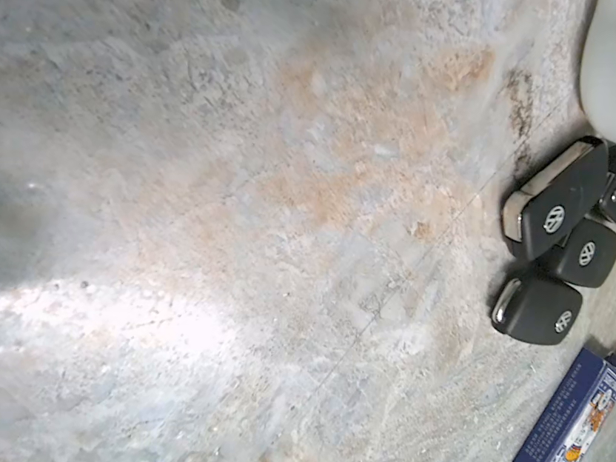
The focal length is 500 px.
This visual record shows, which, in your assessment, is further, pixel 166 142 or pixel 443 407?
pixel 443 407

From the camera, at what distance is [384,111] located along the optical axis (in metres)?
0.16

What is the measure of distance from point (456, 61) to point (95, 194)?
123mm

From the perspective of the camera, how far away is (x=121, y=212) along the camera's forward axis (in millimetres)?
131

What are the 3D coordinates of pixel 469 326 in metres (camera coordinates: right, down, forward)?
(0.080, 0.043, 0.240)

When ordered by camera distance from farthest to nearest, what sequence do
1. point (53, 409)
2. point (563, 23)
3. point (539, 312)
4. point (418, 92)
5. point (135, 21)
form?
point (539, 312), point (563, 23), point (418, 92), point (53, 409), point (135, 21)

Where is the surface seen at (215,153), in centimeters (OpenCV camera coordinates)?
(-2.5, -2.0, 13.8)

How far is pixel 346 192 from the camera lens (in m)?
0.17

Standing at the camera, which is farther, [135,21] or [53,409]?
[53,409]

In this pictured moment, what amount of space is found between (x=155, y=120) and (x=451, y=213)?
124mm

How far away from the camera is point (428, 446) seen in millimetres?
262

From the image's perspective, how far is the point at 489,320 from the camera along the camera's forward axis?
0.820ft

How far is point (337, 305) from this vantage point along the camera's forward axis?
185 millimetres

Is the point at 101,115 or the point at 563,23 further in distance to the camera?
the point at 563,23

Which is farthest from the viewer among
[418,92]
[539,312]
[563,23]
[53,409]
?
[539,312]

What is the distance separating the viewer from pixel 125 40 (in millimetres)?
116

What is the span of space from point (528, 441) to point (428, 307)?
0.591 ft

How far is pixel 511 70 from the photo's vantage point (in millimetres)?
187

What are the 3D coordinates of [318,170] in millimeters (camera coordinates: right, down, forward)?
(4, -18, 158)

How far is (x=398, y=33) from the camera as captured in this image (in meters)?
0.15

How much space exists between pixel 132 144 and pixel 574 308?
23.6 centimetres

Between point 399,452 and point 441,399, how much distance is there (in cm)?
3.2
